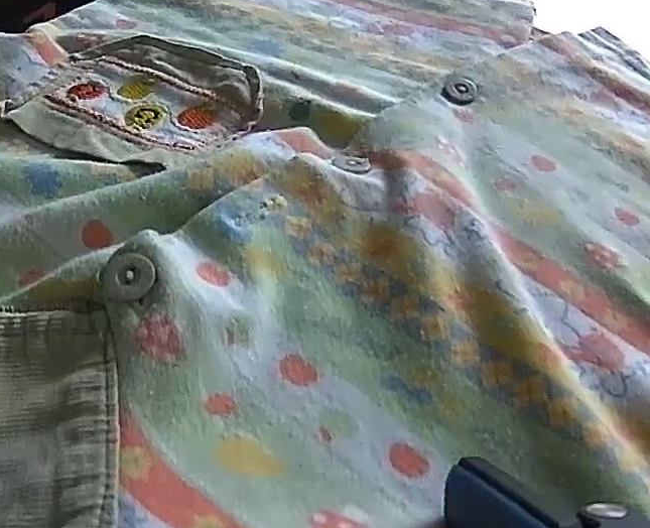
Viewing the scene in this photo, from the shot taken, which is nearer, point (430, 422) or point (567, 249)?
point (430, 422)

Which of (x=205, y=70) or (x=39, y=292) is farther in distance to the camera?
(x=205, y=70)

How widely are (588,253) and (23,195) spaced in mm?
169

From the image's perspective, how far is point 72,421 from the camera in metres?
0.148

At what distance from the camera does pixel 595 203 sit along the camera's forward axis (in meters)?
0.240

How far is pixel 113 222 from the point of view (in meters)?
0.192

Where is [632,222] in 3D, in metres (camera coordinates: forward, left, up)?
(0.235, -0.103, 0.014)

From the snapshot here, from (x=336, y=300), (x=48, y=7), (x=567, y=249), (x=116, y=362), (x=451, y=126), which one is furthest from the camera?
(x=48, y=7)

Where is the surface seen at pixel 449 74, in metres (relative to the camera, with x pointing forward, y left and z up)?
(0.283, -0.050, 0.073)

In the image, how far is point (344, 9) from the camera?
1.090 ft

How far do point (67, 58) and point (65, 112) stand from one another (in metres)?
0.038

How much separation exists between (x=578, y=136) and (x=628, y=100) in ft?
0.158

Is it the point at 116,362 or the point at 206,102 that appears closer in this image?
the point at 116,362

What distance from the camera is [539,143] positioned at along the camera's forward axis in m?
0.261

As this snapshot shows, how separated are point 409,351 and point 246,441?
0.048 meters

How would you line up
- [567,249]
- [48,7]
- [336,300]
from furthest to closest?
[48,7]
[567,249]
[336,300]

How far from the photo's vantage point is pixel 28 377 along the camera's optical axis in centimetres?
15.5

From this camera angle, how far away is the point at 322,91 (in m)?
0.270

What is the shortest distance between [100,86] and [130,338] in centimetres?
13.5

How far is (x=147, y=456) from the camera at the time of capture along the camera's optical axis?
0.148 m

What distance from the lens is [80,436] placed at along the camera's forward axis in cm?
14.6

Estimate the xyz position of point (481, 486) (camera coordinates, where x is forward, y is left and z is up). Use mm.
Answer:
(121, -27, -37)
